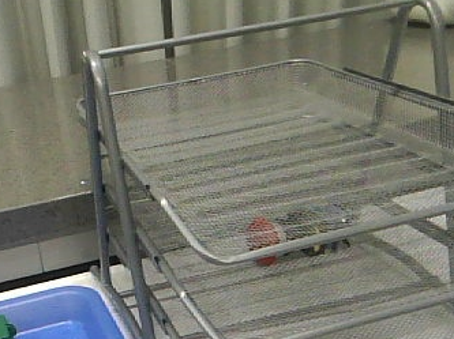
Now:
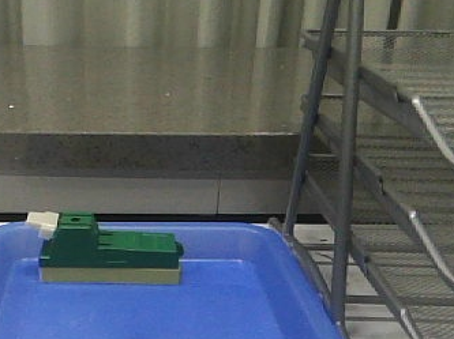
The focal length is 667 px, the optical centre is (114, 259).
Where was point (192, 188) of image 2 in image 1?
[15, 256]
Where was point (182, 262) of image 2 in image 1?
[17, 338]
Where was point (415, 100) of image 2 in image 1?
[163, 200]
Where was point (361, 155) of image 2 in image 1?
[140, 232]
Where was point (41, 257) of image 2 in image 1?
out of view
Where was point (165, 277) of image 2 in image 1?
out of view
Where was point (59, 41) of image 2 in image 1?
out of view
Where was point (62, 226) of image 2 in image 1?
out of view
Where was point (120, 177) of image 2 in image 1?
out of view
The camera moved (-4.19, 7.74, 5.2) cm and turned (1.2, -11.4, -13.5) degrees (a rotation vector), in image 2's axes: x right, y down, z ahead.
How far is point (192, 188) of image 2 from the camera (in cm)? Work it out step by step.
In image 1: (15, 256)
Lens distortion: small
With the camera's turn undone = (15, 256) rotated by (-1.2, 11.4, 13.5) degrees = (149, 263)
Parallax in y = 263 - 188 = 75 px
Pixels from centre = 263 - 259 = 4 px
Depth = (focal length * move down - pixels from centre * move ahead) / parallax = (667 * 7.74 - 4 * 5.2) / 75 = (5162.58 - 20.8) / 75 = 5141.78 / 75 = 68.6 cm
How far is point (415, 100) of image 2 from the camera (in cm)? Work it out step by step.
In image 1: (163, 200)
Lens distortion: small
With the camera's turn undone = (163, 200) rotated by (-1.2, 11.4, 13.5) degrees = (310, 242)
Parallax in y = 242 - 100 = 142 px
Pixels from centre = 242 - 259 = -17 px
Depth = (focal length * move down - pixels from centre * move ahead) / parallax = (667 * 7.74 - (-17) * 5.2) / 142 = (5162.58 - (-88.4)) / 142 = 5250.98 / 142 = 37.0 cm
